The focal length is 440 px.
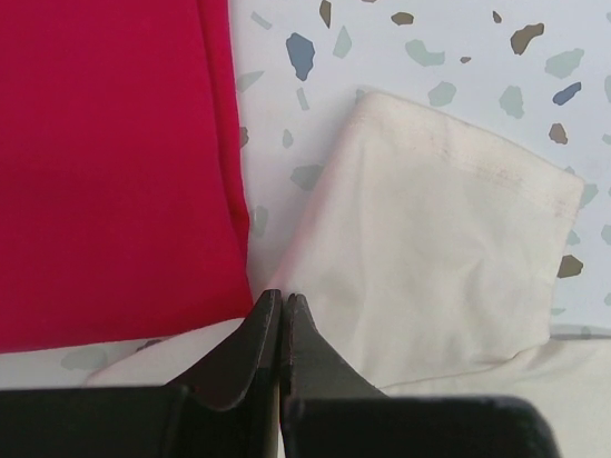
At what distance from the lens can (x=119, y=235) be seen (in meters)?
0.181

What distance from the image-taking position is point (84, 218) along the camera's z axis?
180 millimetres

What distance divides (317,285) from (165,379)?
8.5cm

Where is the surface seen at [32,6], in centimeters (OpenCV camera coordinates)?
(-11.1, -9.1, 17.5)

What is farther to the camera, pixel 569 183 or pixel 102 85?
pixel 569 183

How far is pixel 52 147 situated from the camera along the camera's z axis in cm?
17.8

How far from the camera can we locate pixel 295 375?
79 millimetres

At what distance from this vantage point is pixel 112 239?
0.593 ft

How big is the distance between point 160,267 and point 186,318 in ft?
0.082

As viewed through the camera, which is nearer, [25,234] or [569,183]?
[25,234]

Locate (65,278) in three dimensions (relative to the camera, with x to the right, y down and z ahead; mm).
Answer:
(-100, 21, 180)

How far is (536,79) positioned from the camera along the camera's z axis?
20.6cm

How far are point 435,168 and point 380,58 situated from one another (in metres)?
0.058

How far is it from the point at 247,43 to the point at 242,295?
114 mm

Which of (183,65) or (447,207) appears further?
(447,207)

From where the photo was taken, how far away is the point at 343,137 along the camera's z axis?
0.639 ft

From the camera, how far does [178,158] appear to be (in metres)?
0.181

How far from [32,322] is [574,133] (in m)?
0.260

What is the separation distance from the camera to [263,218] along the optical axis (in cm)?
20.2

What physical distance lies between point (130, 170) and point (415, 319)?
14.3cm

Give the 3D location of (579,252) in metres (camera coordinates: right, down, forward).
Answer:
(0.135, 0.012, 0.210)
